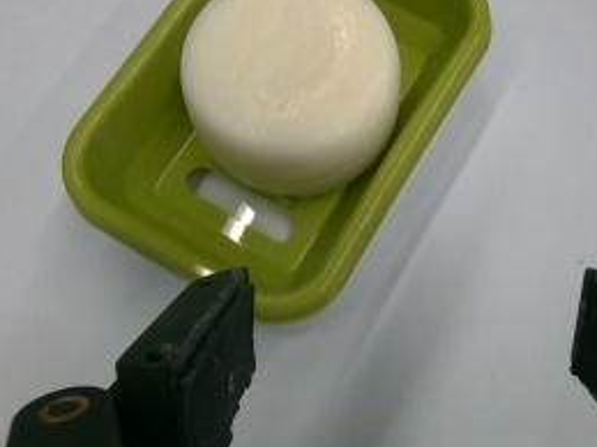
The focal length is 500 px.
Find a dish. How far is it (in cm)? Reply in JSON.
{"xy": [111, 176], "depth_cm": 16.1}
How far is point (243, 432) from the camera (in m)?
0.167
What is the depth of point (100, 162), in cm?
15.6
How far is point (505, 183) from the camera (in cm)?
18.9
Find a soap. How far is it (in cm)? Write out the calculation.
Pixel: (289, 86)
Edge pixels: (183, 95), (402, 95)
Size in pixels = 402 - 183 = 219 px
Actual size ~ 6.4 cm
Distance = focal length * actual size / size in pixels = 500 * 6.4 / 219 = 14.6 cm
